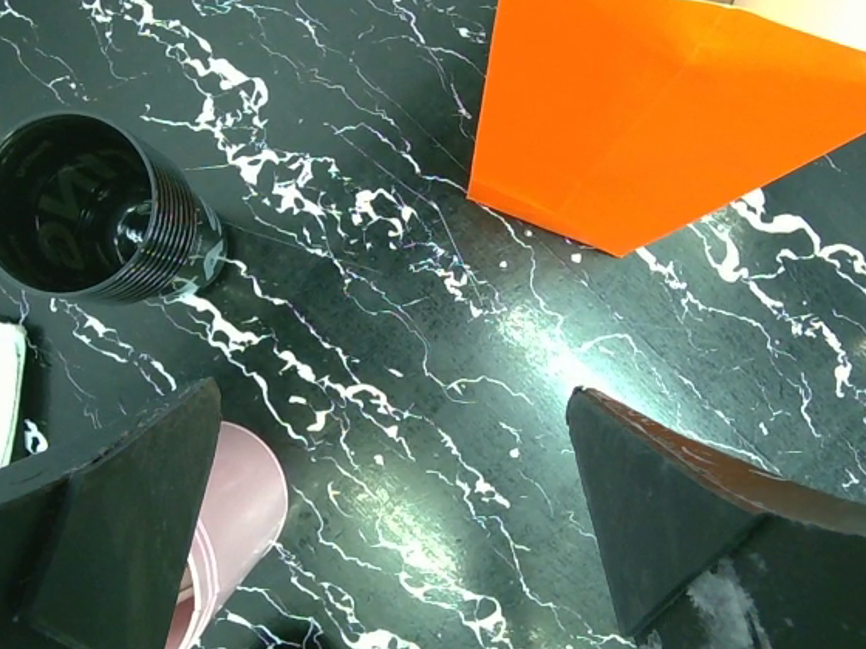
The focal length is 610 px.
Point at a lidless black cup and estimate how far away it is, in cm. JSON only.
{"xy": [87, 215], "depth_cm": 35.0}
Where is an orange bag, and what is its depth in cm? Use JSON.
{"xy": [640, 107], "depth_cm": 19.5}
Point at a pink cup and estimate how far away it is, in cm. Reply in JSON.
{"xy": [245, 501], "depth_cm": 34.0}
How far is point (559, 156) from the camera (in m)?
0.266
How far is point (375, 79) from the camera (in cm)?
41.6
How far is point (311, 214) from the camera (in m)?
0.415
